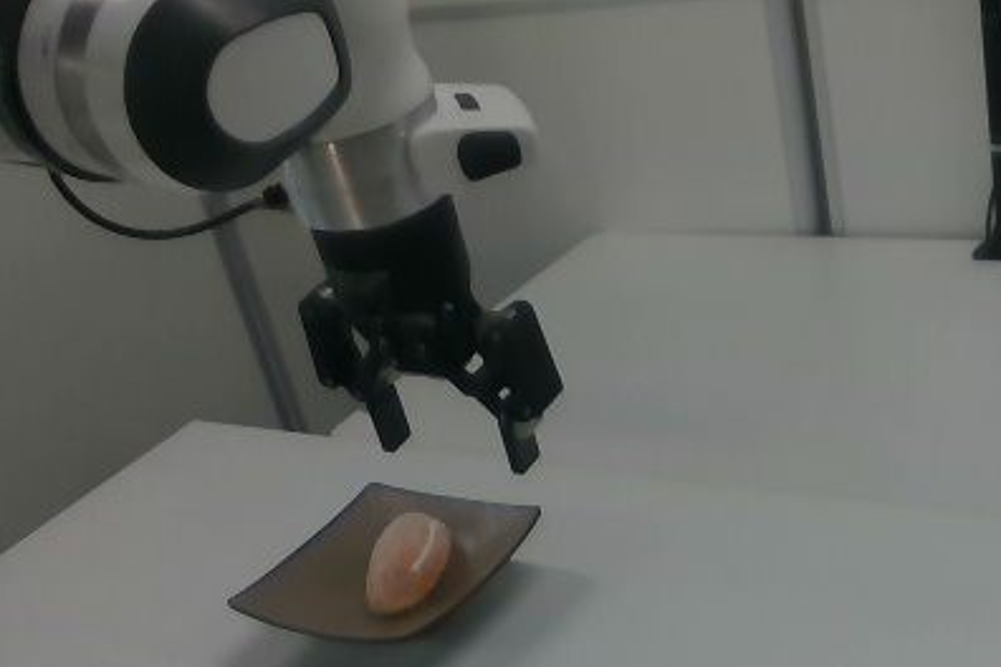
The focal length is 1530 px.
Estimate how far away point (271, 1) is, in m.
0.65
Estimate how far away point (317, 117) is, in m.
0.69
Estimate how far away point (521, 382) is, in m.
0.82
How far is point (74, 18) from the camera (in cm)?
64.6
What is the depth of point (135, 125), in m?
0.64
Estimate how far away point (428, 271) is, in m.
0.79
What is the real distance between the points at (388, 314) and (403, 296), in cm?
1.4
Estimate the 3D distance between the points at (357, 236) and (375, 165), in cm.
5.2
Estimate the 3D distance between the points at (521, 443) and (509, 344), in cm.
7.3
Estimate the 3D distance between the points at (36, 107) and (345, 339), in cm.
24.3
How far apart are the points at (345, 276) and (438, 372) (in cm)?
8.0
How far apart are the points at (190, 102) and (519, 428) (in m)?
0.27
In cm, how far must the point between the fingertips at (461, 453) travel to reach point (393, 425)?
4.6
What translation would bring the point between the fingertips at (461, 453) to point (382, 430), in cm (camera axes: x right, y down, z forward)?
-4.6, -1.3, 0.1
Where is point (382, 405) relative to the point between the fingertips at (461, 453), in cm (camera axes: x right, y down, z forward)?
-4.6, -2.8, -0.3
